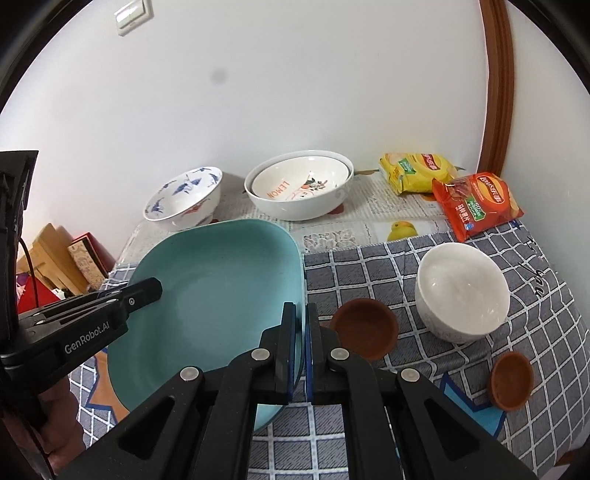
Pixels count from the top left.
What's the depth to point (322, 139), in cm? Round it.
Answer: 45
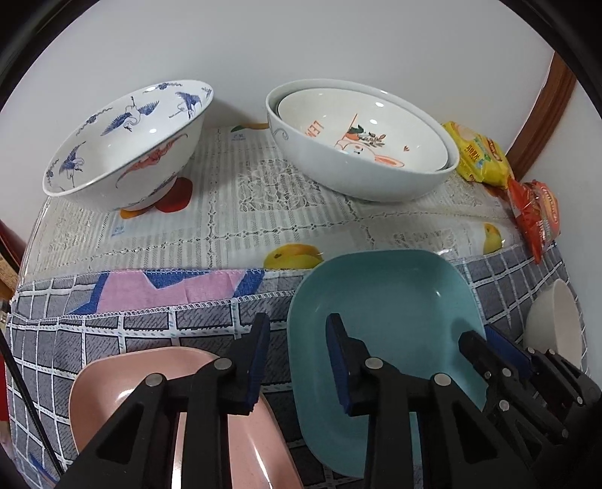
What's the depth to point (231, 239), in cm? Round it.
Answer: 18
